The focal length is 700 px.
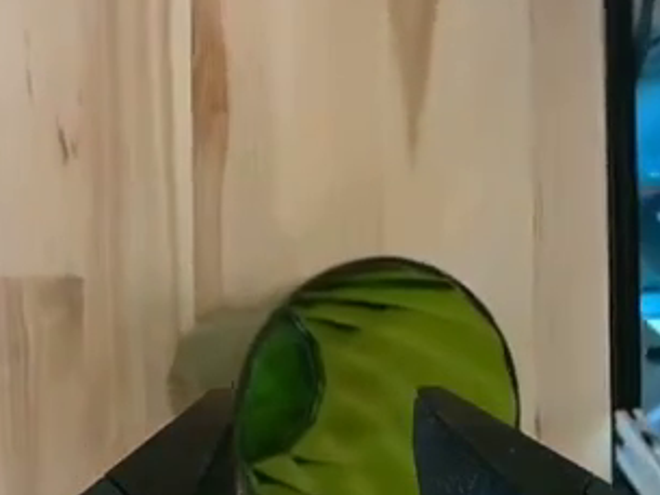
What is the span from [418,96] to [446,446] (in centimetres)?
27.2

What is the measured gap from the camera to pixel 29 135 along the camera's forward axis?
26.0 cm

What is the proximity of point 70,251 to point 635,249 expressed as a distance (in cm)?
30.0

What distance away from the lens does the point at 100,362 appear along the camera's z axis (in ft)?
0.873

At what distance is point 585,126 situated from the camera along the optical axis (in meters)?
0.391

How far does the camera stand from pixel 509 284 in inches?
14.22

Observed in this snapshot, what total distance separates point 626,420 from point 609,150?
147mm

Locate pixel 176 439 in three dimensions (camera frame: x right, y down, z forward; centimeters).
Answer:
(-1.9, 2.3, 8.2)

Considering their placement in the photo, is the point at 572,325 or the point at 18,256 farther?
the point at 572,325

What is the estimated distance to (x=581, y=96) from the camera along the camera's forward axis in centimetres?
39.1

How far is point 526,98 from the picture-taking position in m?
0.374

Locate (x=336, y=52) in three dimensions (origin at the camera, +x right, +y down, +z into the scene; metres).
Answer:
(0.002, -0.087, 0.325)

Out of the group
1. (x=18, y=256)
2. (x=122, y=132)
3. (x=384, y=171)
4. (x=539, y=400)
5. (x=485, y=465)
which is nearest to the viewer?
(x=485, y=465)

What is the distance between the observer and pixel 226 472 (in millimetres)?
85

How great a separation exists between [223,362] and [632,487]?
24.1cm

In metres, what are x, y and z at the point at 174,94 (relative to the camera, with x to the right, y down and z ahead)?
(-0.064, -0.063, 0.288)

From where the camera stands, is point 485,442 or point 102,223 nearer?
point 485,442

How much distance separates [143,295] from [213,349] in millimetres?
37

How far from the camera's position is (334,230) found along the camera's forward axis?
0.318 m

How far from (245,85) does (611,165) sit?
0.212 metres

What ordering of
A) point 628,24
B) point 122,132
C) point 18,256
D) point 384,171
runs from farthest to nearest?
1. point 628,24
2. point 384,171
3. point 122,132
4. point 18,256

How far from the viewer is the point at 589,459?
0.379 metres

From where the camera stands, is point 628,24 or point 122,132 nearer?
point 122,132
